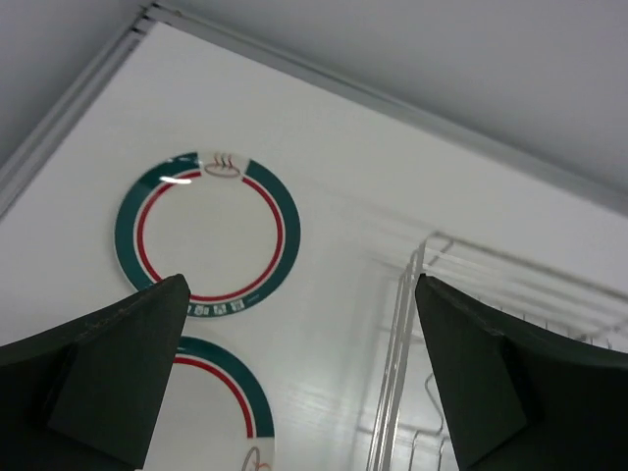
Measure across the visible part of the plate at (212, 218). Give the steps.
Actual size: about 20.2 cm
Edges: (128, 191), (288, 271)
Apparent size = sqrt((288 - 128)^2 + (271 - 191)^2) = 179 px
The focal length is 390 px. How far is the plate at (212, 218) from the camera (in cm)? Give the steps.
Depth = focal length * actual size / apparent size = 390 * 20.2 / 179 = 44.0 cm
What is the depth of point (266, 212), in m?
0.46
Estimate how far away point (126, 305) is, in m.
0.11
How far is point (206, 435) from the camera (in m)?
0.36
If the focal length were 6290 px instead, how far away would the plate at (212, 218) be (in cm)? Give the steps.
Depth = focal length * actual size / apparent size = 6290 * 20.2 / 179 = 709.8 cm
